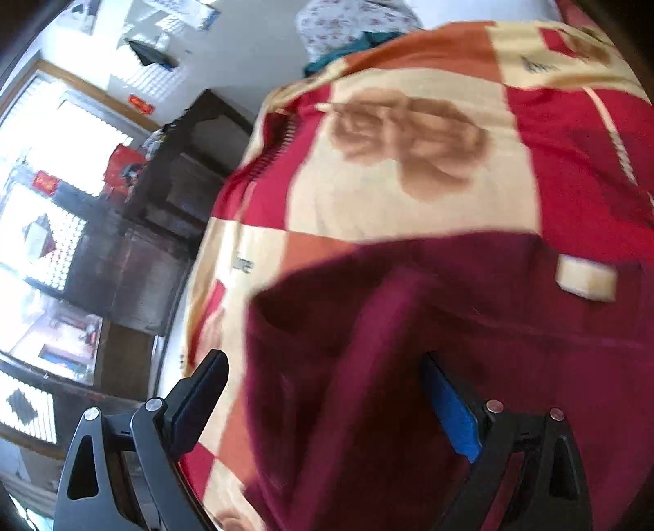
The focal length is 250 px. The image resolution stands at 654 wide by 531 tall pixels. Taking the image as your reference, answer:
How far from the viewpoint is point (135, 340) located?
170.8cm

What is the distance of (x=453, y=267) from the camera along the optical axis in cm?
14.6

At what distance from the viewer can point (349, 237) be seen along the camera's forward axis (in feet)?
0.748

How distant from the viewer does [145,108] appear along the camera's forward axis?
1.330 m

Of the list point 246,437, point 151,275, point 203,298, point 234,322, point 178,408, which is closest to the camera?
point 178,408

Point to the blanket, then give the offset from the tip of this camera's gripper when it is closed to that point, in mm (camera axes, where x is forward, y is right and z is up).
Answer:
(368, 196), offset (79, 39, 111)

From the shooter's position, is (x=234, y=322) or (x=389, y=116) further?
(x=234, y=322)

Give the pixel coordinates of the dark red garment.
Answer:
(409,327)

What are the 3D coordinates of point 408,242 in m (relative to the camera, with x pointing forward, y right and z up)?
(0.171, 0.061, 0.029)

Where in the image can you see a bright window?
[49, 123]

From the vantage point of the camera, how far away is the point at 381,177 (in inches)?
7.89

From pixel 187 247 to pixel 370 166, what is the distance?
7.234 ft

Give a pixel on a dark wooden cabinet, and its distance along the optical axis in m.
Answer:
(155, 229), 1.708 m

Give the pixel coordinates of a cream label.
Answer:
(587, 282)

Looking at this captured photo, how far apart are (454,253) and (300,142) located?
268mm

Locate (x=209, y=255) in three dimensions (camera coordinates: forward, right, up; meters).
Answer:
(0.439, -0.215, 0.049)

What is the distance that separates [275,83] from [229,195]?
112.5 cm

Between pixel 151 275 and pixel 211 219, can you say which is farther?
pixel 151 275

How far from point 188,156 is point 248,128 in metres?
0.744

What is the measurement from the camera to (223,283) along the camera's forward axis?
0.358 meters

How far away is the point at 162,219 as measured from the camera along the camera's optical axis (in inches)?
65.31

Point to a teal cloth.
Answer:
(348,49)

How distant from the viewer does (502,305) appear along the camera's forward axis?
12.5 centimetres
